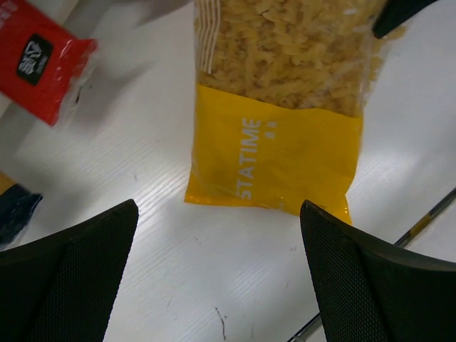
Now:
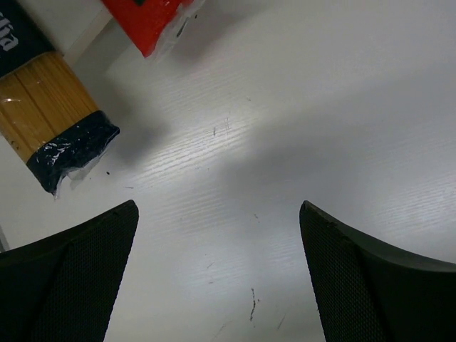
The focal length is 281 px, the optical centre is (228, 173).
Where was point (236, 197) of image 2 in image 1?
[173, 228]
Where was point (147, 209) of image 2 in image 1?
hidden
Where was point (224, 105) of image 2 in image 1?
[138, 151]
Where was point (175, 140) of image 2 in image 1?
[101, 195]
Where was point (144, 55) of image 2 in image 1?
[51, 125]
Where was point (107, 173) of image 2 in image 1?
hidden
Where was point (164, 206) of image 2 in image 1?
hidden
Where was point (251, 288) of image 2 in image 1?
[215, 308]
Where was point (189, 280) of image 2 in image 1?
[154, 325]
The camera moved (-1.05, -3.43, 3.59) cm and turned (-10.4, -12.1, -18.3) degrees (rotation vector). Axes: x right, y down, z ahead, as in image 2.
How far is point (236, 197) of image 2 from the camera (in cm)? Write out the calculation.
Same point in image 1: (173, 228)
Lens distortion: small
Corrected for the turn = (173, 228) rotated by (10.4, 12.1, 18.3) degrees = (227, 166)
Shift in y = 166 - 197 = -31 px
Pixels from centre = 166 - 173 = -7 px
Depth = (focal length * move down - pixels from centre * move ahead) / shift = (281 * (-3.43) - (-7) * 3.59) / (-31) = (-963.83 - (-25.13)) / (-31) = -938.7 / (-31) = 30.3 cm
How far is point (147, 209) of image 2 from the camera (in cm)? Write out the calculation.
Same point in image 1: hidden, so can't triangulate
Depth by eye: about 31.8 cm
